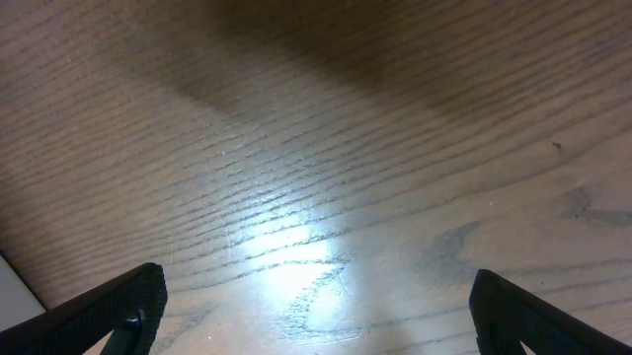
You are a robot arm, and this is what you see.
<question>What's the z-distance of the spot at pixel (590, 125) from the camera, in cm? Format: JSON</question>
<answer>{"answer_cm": 15.5}</answer>
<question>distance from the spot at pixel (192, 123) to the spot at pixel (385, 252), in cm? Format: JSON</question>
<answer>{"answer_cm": 12.2}</answer>
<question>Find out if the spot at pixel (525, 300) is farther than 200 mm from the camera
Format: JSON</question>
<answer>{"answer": false}</answer>
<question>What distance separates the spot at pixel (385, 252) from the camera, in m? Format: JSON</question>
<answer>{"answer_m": 0.177}</answer>
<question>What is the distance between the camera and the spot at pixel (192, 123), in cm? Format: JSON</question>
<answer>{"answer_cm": 15.5}</answer>
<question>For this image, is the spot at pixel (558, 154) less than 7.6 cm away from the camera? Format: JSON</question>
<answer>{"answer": false}</answer>
